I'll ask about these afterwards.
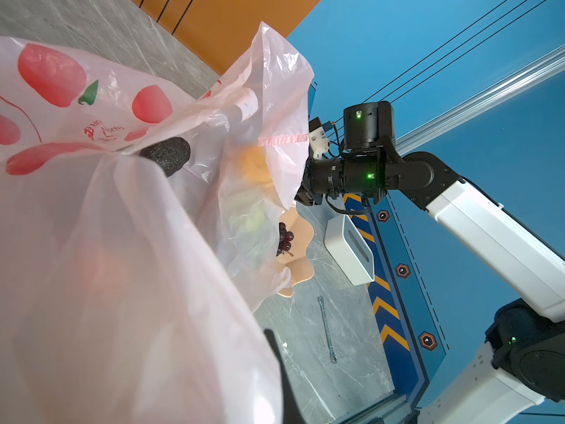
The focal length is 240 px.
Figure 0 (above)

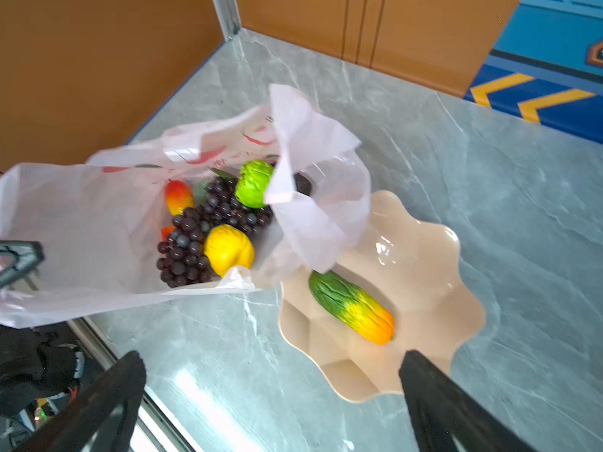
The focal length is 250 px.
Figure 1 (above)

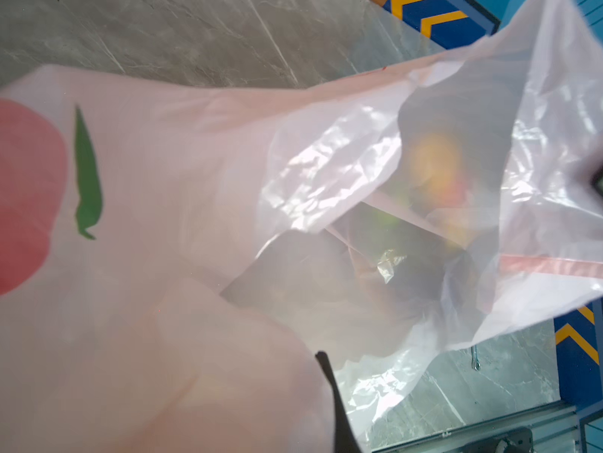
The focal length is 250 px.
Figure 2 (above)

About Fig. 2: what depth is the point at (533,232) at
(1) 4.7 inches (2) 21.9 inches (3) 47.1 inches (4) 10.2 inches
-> (1) 4.7 inches
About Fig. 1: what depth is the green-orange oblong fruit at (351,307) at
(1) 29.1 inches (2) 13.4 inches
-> (2) 13.4 inches
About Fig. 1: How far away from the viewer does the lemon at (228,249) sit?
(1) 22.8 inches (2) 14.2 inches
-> (2) 14.2 inches
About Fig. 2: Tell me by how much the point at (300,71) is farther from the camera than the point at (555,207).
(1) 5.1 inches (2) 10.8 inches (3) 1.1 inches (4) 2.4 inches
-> (2) 10.8 inches
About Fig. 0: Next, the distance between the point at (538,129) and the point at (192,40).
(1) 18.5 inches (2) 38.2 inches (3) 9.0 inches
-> (2) 38.2 inches
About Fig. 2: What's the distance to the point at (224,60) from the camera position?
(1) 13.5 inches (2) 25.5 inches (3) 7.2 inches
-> (1) 13.5 inches
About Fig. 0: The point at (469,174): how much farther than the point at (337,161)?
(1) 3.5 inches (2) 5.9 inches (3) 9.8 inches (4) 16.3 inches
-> (4) 16.3 inches
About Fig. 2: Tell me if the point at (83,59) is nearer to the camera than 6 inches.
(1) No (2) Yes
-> (1) No
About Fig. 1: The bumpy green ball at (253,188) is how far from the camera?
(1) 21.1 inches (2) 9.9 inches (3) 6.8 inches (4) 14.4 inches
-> (4) 14.4 inches
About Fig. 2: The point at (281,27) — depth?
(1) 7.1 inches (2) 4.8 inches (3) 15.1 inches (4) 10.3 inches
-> (3) 15.1 inches
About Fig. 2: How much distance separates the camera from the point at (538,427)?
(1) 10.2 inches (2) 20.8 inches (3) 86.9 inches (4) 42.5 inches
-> (2) 20.8 inches
